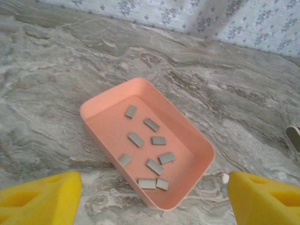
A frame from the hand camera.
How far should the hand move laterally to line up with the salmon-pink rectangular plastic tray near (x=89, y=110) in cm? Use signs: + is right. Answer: -9.7
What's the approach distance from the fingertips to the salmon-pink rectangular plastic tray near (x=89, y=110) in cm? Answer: 17.7
